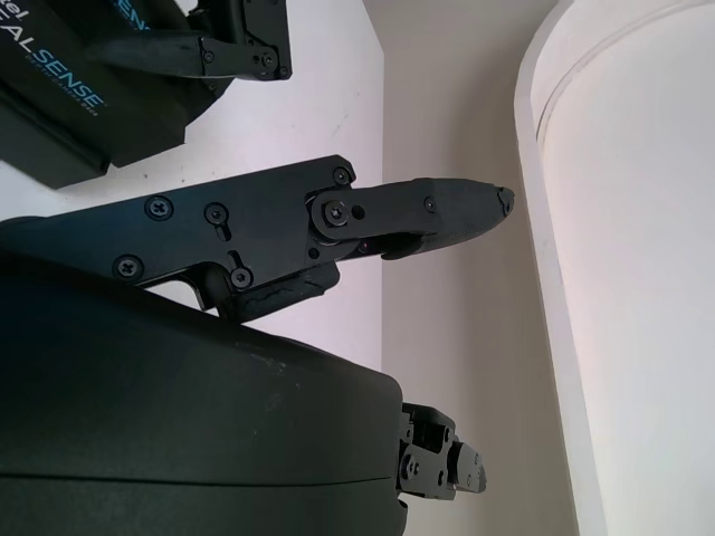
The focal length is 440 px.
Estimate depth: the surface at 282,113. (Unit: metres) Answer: 0.474
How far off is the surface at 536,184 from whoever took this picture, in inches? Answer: 29.9
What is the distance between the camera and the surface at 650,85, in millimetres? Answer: 899
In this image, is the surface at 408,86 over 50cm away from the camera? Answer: yes
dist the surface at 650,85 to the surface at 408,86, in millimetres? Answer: 502
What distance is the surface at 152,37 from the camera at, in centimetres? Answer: 17.7
